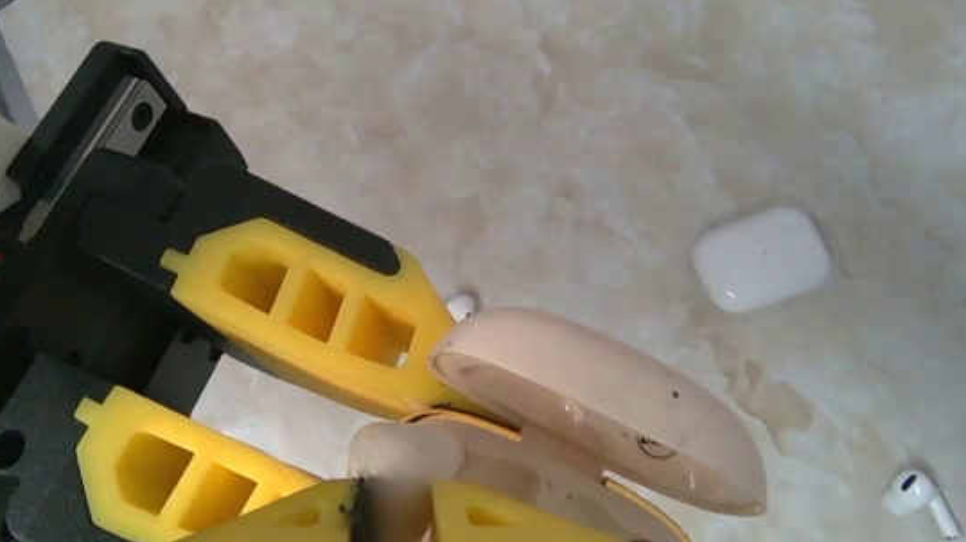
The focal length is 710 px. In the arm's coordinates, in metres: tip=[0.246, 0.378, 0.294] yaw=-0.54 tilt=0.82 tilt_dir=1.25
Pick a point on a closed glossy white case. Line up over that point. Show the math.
Closed glossy white case: at (762, 261)
Going straight down, the gripper lands at: (398, 514)
Error right in the image ≈ 0.126 m
Error up in the image ≈ 0.113 m
Image right, in the arm's axes = (cos(yaw), sin(yaw)) = (cos(-0.54), sin(-0.54)) = (0.858, -0.514)
Image up, in the arm's axes = (-sin(yaw), cos(yaw)) = (0.514, 0.858)
Move = error right · image right + error up · image up = 0.126 · (0.858, -0.514) + 0.113 · (0.514, 0.858) = (0.166, 0.032) m
Target = tip + move = (0.246, 0.378) + (0.166, 0.032) = (0.412, 0.410) m
Length of the move = √(0.166² + 0.032²) = 0.169 m
Lined up before the move (within 0.02 m)? 0.169 ≥ 0.02, so no
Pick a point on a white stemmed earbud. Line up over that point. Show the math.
White stemmed earbud: at (918, 499)
Going straight down, the gripper lands at: (398, 514)
Error right in the image ≈ 0.175 m
Error up in the image ≈ 0.001 m
Image right, in the arm's axes = (cos(yaw), sin(yaw)) = (cos(-0.54), sin(-0.54)) = (0.858, -0.514)
Image up, in the arm's axes = (-sin(yaw), cos(yaw)) = (0.514, 0.858)
Move = error right · image right + error up · image up = 0.175 · (0.858, -0.514) + 0.001 · (0.514, 0.858) = (0.151, -0.089) m
Target = tip + move = (0.246, 0.378) + (0.151, -0.089) = (0.397, 0.289) m
Length of the move = √(0.151² + (-0.089)²) = 0.175 m
Lined up before the move (within 0.02 m)? 0.175 ≥ 0.02, so no
